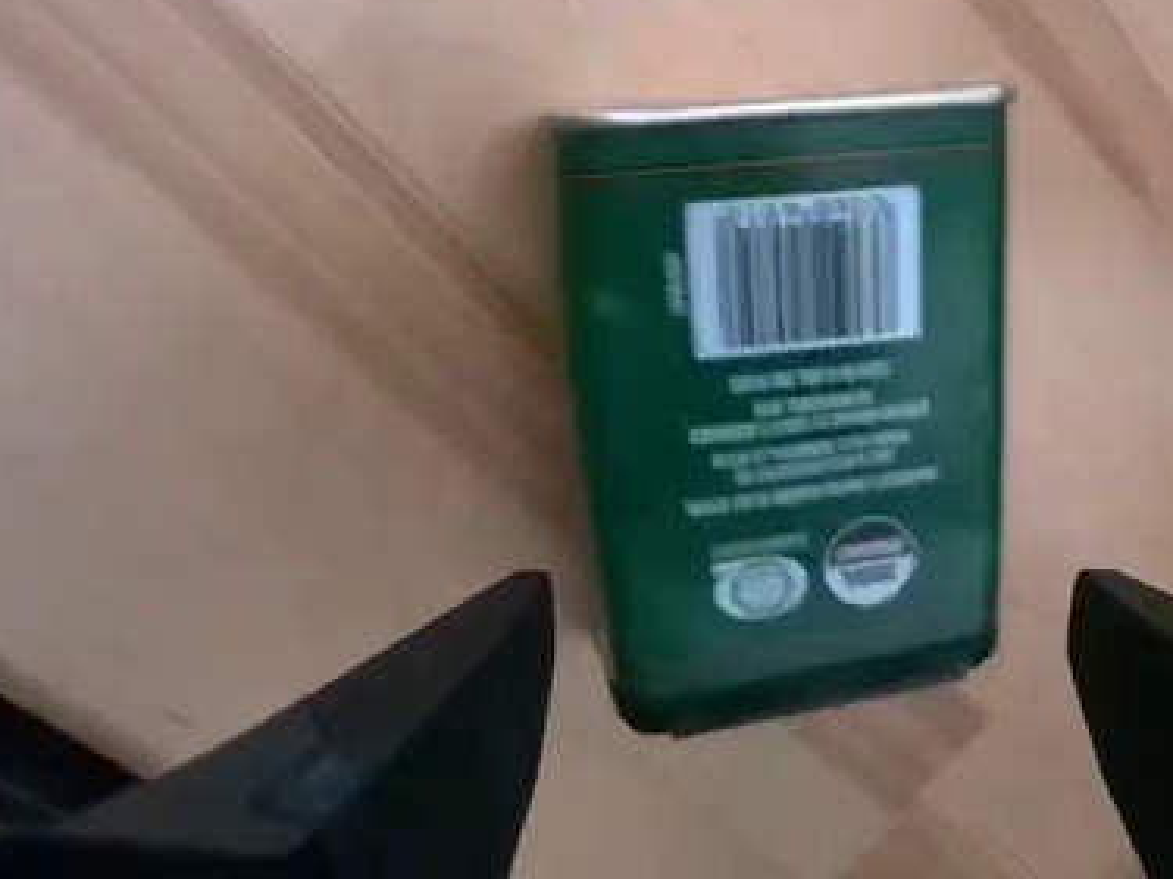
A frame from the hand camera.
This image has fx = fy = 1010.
Longest side of the dark green box at column 786, row 395 — how long? Use a full sentence.
Physically, the dark green box at column 786, row 395 is about 80 mm in length.
